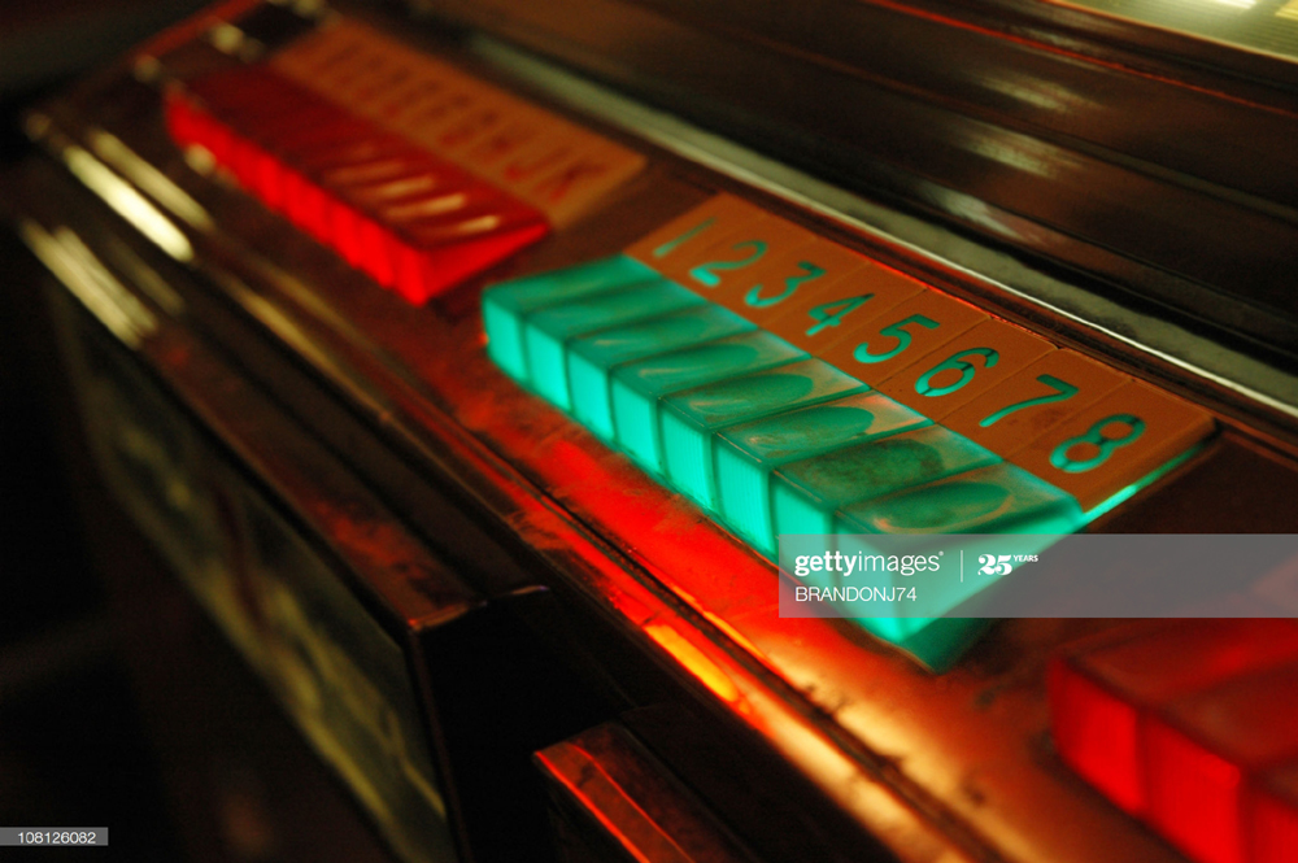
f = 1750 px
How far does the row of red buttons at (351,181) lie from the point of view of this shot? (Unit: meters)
I'd estimate 0.321 m.
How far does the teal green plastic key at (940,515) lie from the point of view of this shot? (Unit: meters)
I'd estimate 0.211 m.
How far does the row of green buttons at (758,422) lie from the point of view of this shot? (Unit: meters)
I'd estimate 0.231 m.
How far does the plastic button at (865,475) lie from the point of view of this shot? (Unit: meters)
I'd estimate 0.219 m.
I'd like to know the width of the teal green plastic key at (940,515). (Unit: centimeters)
Somewhere near 1.8 cm.
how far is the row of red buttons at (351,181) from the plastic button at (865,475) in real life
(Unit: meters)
Around 0.140 m, point to point.
